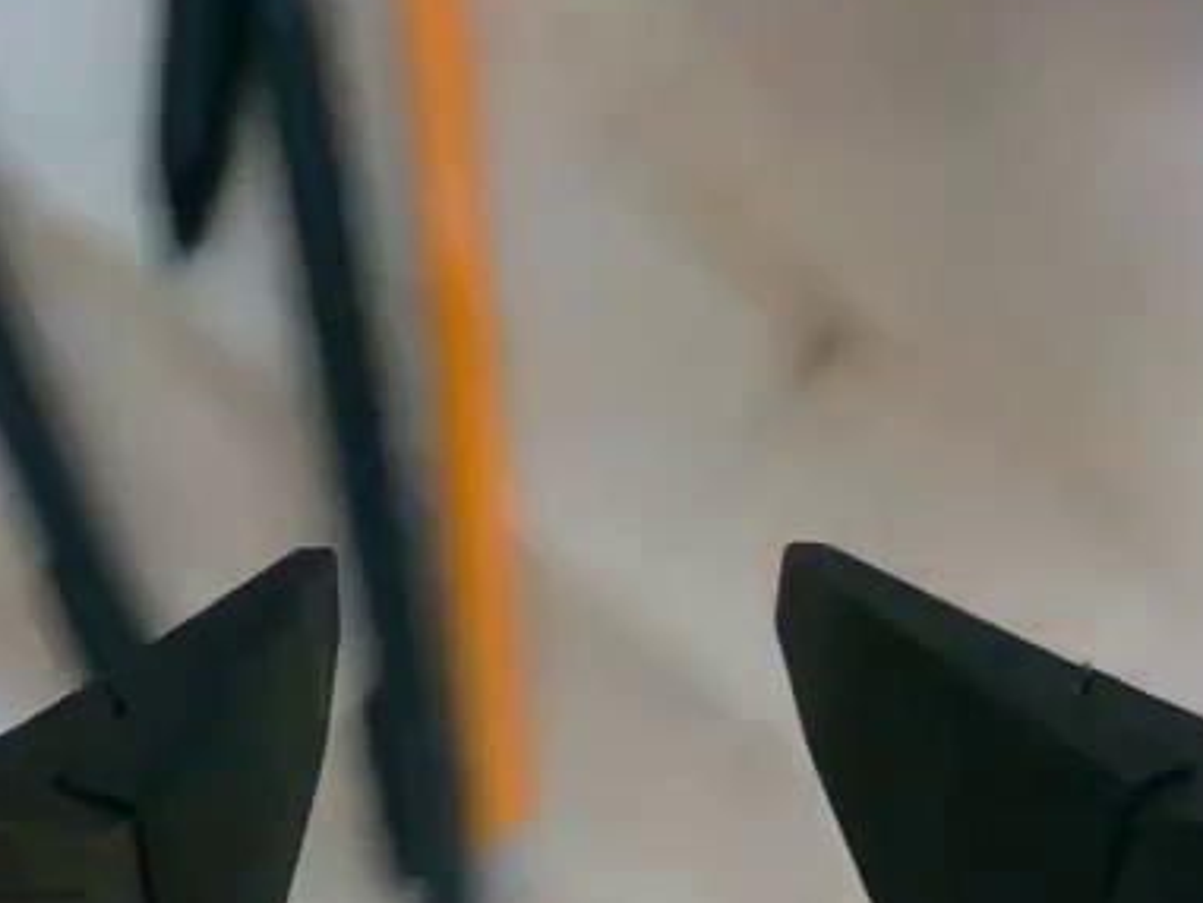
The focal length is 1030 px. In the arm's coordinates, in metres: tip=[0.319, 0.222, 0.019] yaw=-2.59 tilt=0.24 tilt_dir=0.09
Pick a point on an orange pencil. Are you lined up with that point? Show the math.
Orange pencil: at (443, 336)
Where the gripper would land: (608, 524)
Offset right in the picture ≈ -0.022 m
Offset up in the picture ≈ 0.024 m
Picture right, in the arm's axes = (cos(yaw), sin(yaw)) = (cos(-2.59), sin(-2.59)) = (-0.852, -0.524)
Picture up, in the arm's axes = (-sin(yaw), cos(yaw)) = (0.524, -0.852)
Move = offset right × picture right + offset up × picture up = -0.022 × (-0.852, -0.524) + 0.024 × (0.524, -0.852) = (0.031, -0.009) m
Goal = tip + move = (0.319, 0.222) + (0.031, -0.009) = (0.350, 0.213) m
Distance to move = √(0.031² + (-0.009)²) = 0.032 m
Lined up (within 0.02 m)? 0.032 ≥ 0.02, so no
